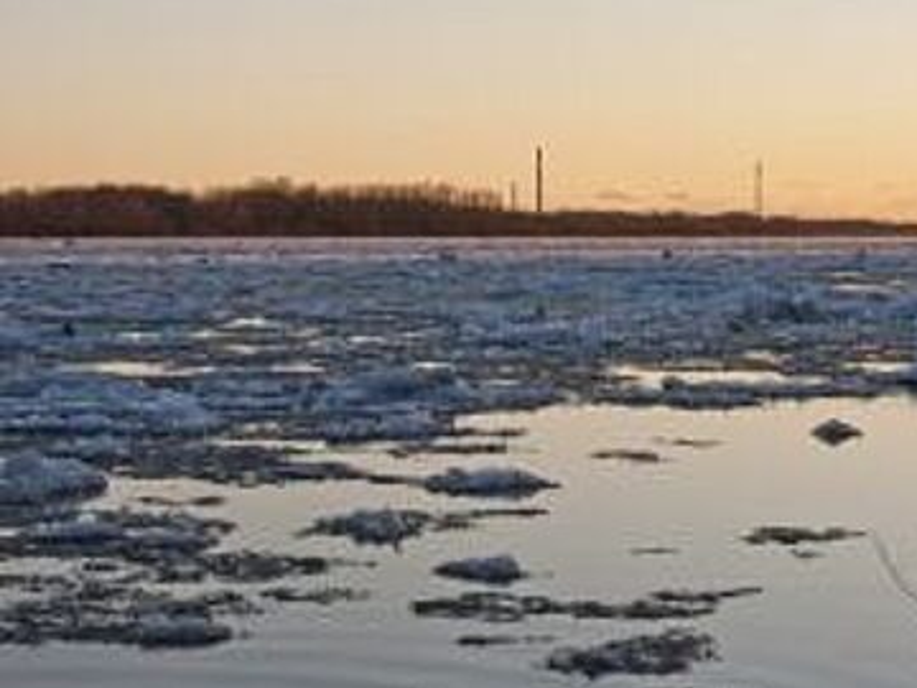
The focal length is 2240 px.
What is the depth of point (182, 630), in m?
9.07
